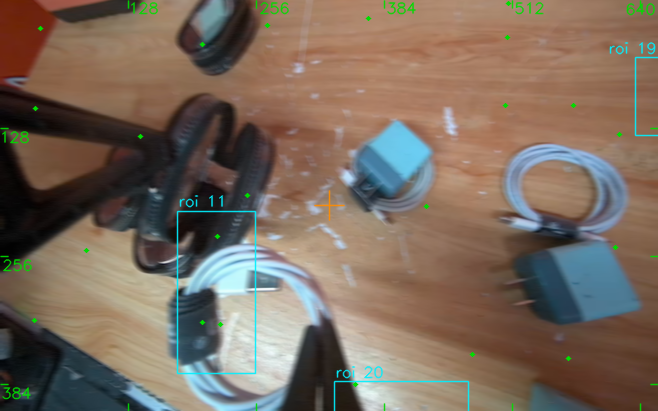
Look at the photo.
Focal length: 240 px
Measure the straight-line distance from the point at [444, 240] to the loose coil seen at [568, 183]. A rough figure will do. 10 centimeters
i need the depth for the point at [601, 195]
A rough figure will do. 18 centimeters
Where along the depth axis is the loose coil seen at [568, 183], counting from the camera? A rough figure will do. 19 centimeters
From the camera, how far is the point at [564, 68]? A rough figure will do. 21 centimeters
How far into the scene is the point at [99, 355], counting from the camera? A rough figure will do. 25 centimeters
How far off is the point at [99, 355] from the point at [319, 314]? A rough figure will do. 31 centimeters
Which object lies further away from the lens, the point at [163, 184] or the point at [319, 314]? the point at [163, 184]
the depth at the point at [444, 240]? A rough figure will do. 20 centimeters
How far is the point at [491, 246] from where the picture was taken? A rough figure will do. 19 centimeters
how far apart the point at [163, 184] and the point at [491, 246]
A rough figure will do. 23 centimeters
